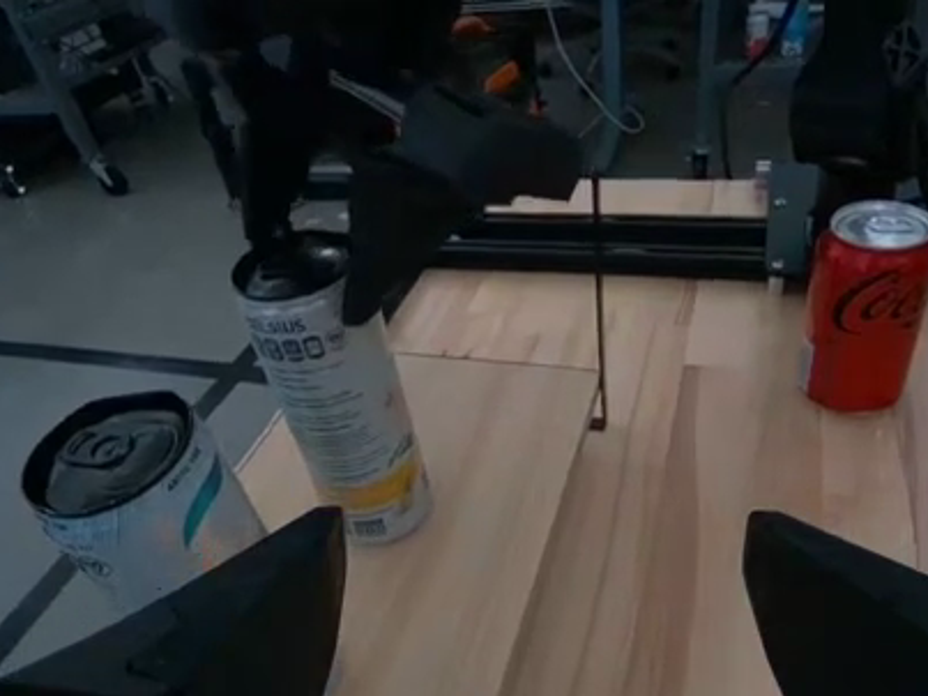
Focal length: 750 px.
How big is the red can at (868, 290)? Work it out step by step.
True size ≈ 12.9 cm
Opposite edges: (832, 408), (895, 204)
Size in the image = √((895 − 832)² + (408 − 204)²) = 214 px
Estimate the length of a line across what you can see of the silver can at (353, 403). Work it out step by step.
True size ≈ 5.4 cm
Opposite edges: (288, 424), (402, 388)
Size in the image = √((402 − 288)² + (424 − 388)²) = 120 px
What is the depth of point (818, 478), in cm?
44.7
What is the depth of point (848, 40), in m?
0.475
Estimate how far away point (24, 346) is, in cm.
245.8
